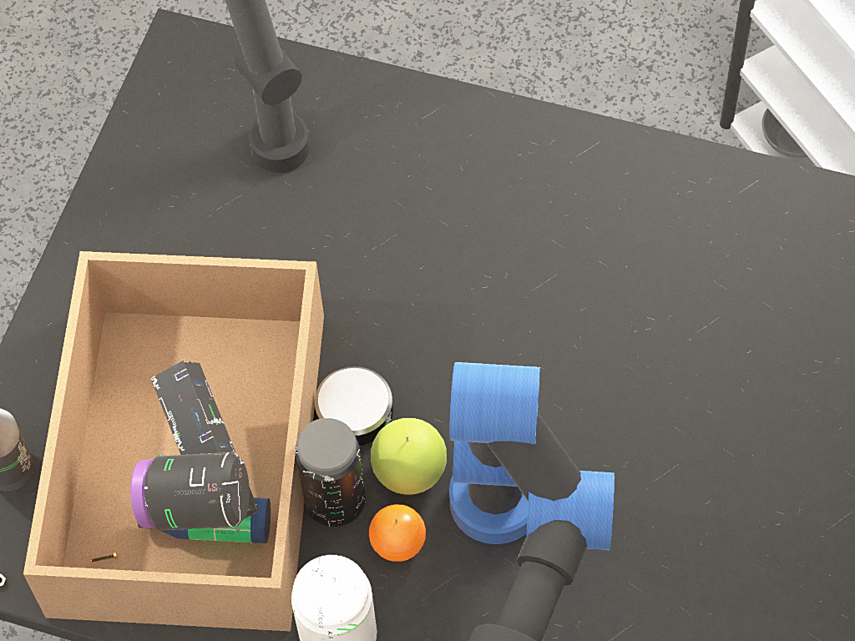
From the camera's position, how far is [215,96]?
251.1 cm

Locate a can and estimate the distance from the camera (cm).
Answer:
(356,401), 226.2 cm

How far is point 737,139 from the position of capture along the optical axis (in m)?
3.194

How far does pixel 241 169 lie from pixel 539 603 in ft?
2.415

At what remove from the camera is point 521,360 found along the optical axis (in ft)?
7.618

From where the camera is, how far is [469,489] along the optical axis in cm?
218.9

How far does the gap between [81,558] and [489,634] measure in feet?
1.666

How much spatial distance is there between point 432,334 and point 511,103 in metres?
0.331

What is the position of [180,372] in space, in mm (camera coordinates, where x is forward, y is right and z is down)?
(2177, -259, 55)

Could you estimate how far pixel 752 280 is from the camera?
7.756 ft

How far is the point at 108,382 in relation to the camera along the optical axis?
7.607 ft

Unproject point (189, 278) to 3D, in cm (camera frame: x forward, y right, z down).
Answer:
(228.2, -26.2, -4.6)

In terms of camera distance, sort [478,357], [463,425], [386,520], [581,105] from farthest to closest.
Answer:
[581,105], [478,357], [386,520], [463,425]

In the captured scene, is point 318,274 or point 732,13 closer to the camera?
point 318,274

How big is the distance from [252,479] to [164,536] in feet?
0.373

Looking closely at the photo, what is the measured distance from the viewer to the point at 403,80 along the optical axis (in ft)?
8.250

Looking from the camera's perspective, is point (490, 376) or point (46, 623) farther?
point (46, 623)

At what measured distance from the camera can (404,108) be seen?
8.182 feet
